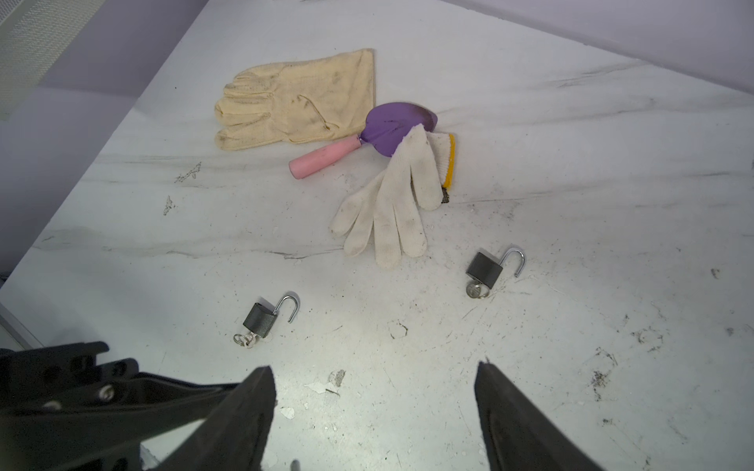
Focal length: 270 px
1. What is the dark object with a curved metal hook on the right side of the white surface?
An open padlock
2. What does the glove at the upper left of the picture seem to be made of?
It seems to be made of leather or a thick fabric.
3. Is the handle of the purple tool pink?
Yes, its handle is pink.
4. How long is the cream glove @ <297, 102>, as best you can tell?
24.7 centimetres
